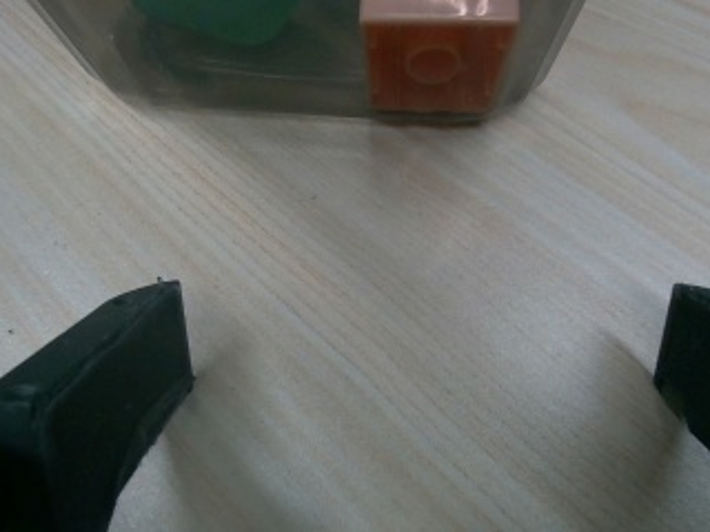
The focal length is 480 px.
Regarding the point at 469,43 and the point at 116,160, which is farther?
the point at 116,160

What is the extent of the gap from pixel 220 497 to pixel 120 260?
0.058 meters

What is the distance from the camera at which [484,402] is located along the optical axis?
0.095 meters

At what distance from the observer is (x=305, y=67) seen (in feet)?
0.389

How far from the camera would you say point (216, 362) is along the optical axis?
0.102 meters

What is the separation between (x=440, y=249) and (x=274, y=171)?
46 millimetres

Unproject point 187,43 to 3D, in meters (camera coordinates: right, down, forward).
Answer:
(-0.040, -0.054, 0.118)

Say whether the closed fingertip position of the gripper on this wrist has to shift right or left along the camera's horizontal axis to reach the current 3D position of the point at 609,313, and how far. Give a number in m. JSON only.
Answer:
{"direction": "right", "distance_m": 0.041}

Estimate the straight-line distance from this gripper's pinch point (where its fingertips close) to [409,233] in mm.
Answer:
14

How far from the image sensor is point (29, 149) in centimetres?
13.0

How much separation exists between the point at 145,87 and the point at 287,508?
11.2 cm

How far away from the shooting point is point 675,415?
9.2 centimetres

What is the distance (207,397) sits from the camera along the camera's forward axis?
3.88 inches

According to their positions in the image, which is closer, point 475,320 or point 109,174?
point 475,320

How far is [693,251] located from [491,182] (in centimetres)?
4.9

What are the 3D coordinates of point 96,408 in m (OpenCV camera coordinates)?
(-0.033, 0.018, 0.063)

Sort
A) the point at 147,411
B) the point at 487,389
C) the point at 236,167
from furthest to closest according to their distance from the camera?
the point at 236,167
the point at 487,389
the point at 147,411

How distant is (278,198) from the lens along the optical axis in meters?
0.119

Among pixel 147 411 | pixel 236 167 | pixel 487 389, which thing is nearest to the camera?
pixel 147 411

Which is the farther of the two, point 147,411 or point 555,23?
point 555,23

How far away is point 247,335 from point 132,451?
3.6 cm

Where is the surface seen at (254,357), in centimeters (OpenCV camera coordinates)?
(-2.1, 1.9, 10.2)

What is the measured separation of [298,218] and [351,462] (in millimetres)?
56

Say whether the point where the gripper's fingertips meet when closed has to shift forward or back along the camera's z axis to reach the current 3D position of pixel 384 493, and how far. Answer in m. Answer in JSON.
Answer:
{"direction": "back", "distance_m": 0.023}

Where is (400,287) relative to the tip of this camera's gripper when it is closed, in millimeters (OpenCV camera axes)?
(-4, -2, -5)

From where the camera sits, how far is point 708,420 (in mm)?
71

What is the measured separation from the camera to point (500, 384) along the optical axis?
0.097 m
